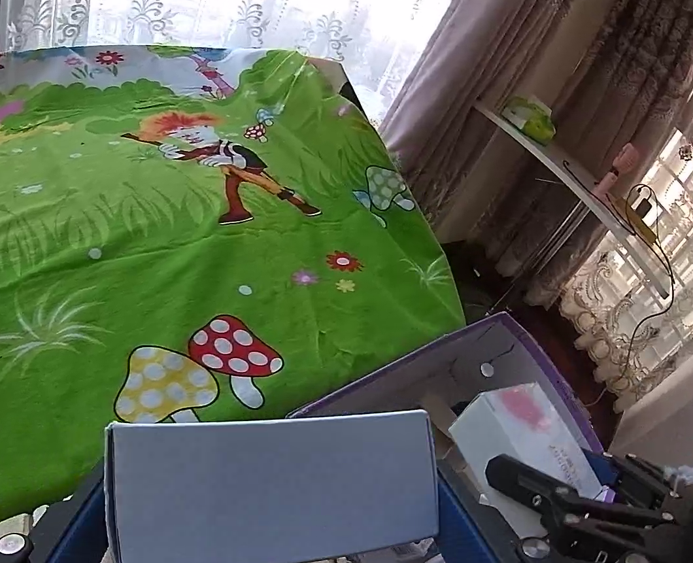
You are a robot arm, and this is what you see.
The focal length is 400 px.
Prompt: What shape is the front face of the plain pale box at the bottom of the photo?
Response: It is a wide rectangle.

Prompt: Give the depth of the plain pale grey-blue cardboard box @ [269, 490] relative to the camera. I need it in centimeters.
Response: 8.0 cm

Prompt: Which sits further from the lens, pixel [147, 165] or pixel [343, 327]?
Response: pixel [147, 165]

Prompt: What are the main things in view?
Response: Cartoon-print cloth, boxes, curtains, shelf, gripper parts

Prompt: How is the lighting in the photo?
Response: Daylight from windows, bright at the top

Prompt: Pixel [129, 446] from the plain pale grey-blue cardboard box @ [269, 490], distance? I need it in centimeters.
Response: 3.3 cm

